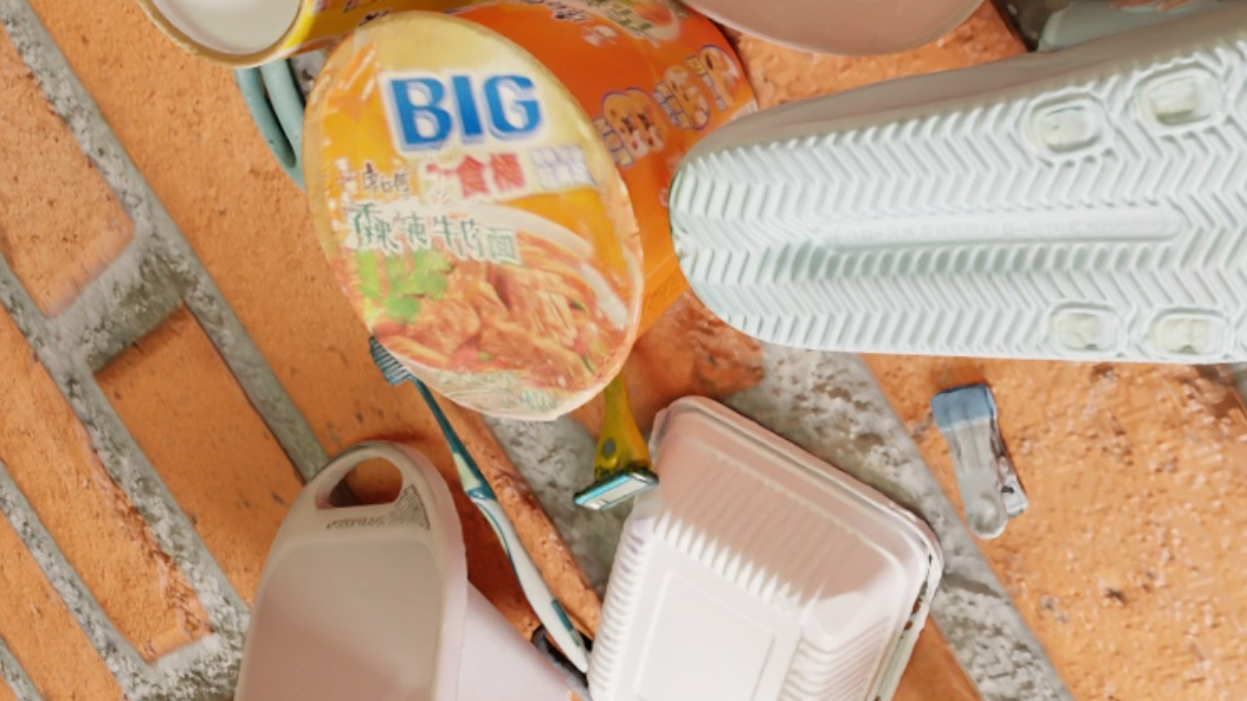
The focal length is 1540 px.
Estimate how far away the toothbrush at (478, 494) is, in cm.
72.7
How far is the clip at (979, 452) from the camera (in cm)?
57.1
